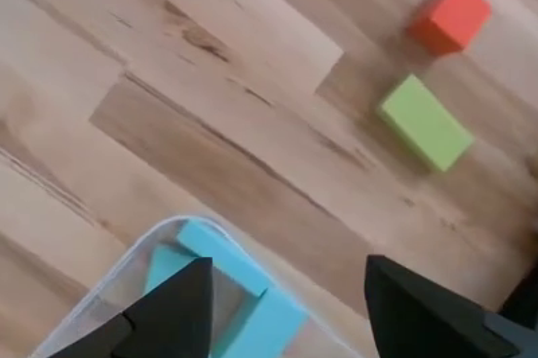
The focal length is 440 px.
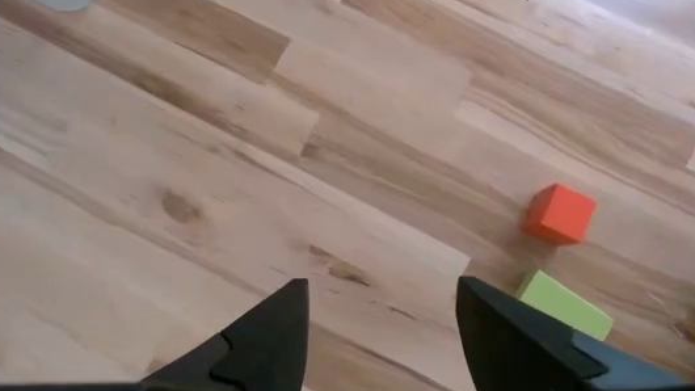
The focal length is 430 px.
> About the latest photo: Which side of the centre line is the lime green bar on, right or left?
Right.
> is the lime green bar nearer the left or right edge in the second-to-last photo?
Right.
